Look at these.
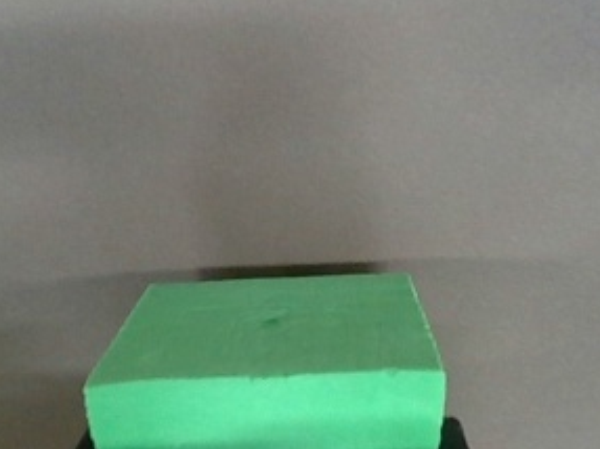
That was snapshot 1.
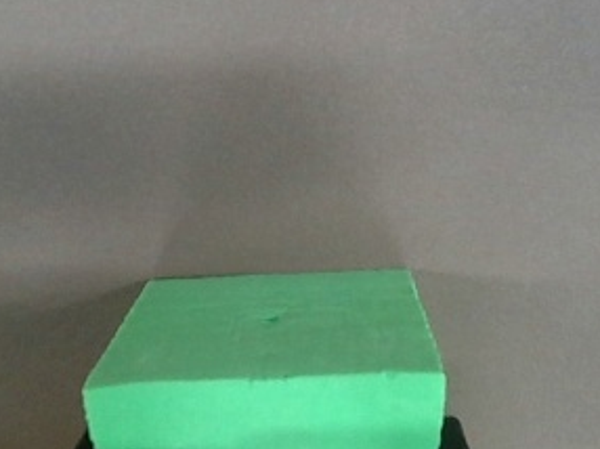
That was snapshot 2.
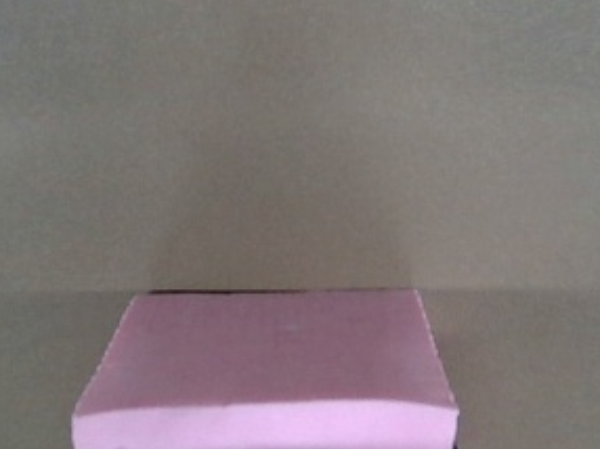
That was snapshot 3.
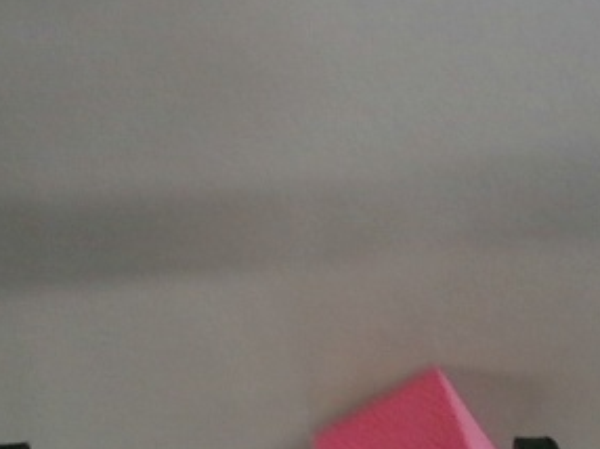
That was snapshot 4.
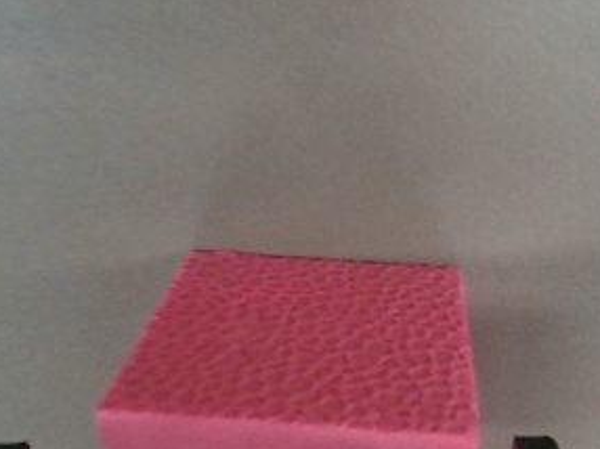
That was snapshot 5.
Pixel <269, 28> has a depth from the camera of 163 millimetres.
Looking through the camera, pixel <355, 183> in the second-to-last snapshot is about 296 millimetres away.
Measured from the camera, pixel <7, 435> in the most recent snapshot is 210 millimetres away.
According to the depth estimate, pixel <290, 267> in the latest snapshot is 177 millimetres from the camera.
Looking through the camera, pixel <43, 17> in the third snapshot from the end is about 168 millimetres away.
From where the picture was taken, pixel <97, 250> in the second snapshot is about 193 millimetres away.
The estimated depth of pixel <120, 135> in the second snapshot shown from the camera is 183 millimetres.
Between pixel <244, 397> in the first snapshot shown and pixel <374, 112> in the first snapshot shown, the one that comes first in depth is pixel <244, 397> in the first snapshot shown.
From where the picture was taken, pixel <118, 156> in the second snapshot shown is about 185 millimetres away.
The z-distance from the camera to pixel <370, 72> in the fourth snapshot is 279 millimetres.
